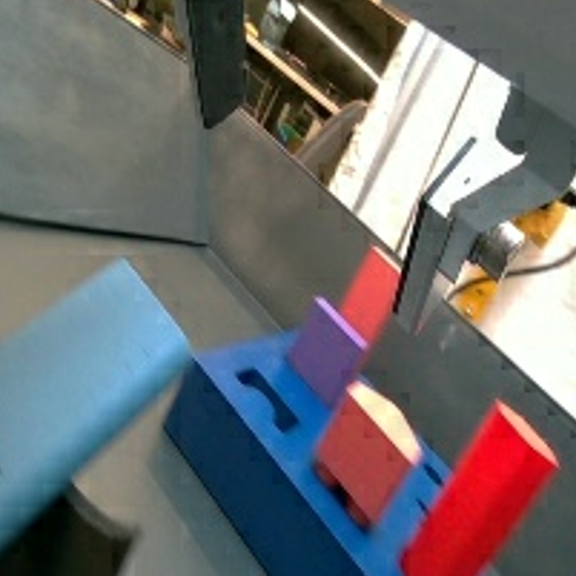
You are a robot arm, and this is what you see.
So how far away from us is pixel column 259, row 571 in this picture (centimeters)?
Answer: roughly 28.9 cm
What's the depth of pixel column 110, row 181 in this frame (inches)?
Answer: roughly 19.4 in
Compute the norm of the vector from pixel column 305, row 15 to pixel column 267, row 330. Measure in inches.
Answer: roughly 120.6 in
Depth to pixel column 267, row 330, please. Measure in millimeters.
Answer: roughly 565 mm
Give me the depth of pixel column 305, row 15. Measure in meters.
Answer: roughly 3.215 m
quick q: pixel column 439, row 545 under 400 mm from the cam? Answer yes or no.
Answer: yes
